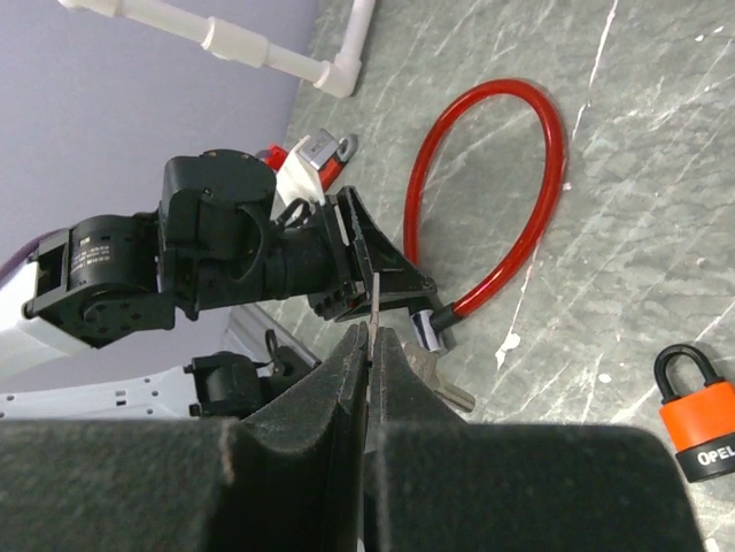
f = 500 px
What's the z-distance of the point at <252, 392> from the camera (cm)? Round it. approx. 53cm
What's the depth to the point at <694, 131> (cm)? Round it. approx. 30cm
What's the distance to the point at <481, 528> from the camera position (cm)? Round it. approx. 3cm
